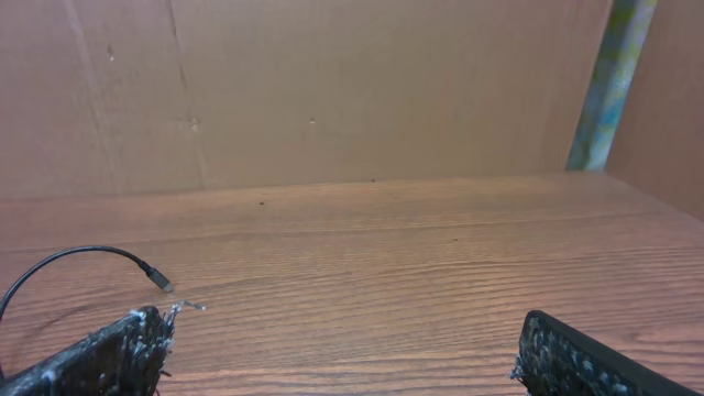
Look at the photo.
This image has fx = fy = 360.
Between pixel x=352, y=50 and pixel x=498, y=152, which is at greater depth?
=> pixel x=498, y=152
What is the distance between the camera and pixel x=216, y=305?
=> 14.4 in
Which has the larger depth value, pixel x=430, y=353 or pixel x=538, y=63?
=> pixel x=538, y=63
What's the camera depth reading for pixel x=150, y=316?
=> 3.6 in
